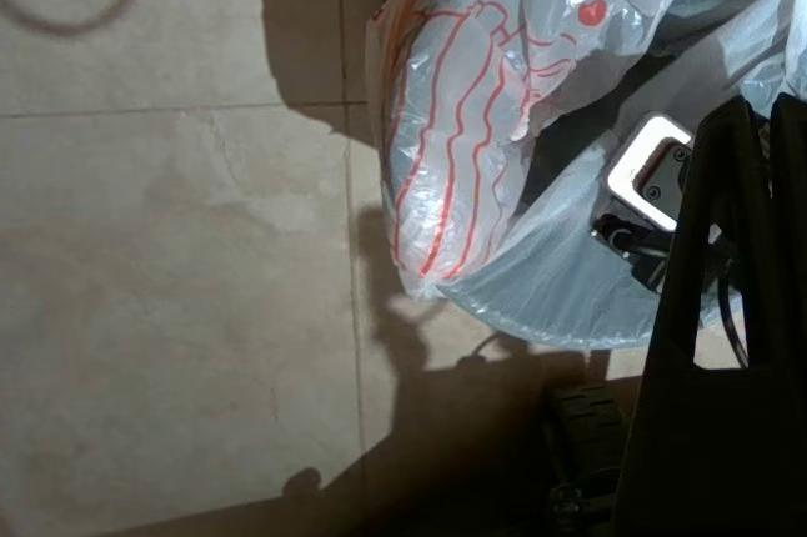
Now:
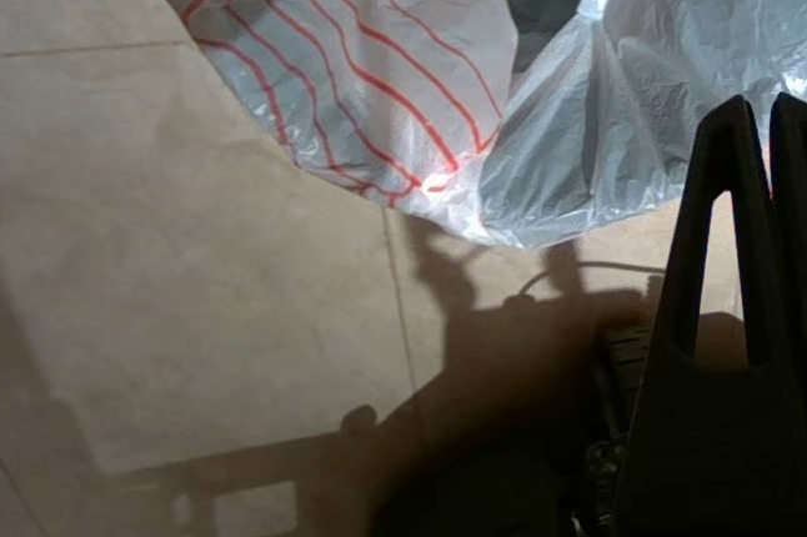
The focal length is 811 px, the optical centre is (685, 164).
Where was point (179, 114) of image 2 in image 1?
[169, 176]
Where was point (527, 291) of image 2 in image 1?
[480, 352]
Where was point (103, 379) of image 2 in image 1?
[49, 442]
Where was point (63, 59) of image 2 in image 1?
[65, 121]
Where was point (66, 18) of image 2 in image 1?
[75, 83]
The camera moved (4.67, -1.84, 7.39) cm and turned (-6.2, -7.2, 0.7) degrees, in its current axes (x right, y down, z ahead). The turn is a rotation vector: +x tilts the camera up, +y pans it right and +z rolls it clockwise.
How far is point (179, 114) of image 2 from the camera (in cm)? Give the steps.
In image 1: (169, 176)
Lens distortion: small
With the camera's turn undone = (169, 176) rotated by (6.2, 7.2, -0.7) degrees = (300, 95)
Shift in x = 300 - 179 = 121 px
Pixels from centre = 300 - 685 = -385 px
Depth = (focal length * move right - pixels from centre * move ahead) / shift = (811 * 4.67 - (-385) * 7.39) / 121 = (3787.37 - (-2845.15)) / 121 = 6632.52 / 121 = 54.8 cm
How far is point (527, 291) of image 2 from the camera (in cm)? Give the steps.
In image 1: (480, 352)
Lens distortion: small
With the camera's turn undone = (480, 352) rotated by (6.2, 7.2, -0.7) degrees = (590, 260)
Shift in x = 590 - 527 = 63 px
Pixels from centre = 590 - 685 = -95 px
Depth = (focal length * move right - pixels from centre * move ahead) / shift = (811 * 4.67 - (-95) * 7.39) / 63 = (3787.37 - (-702.05)) / 63 = 4489.42 / 63 = 71.3 cm
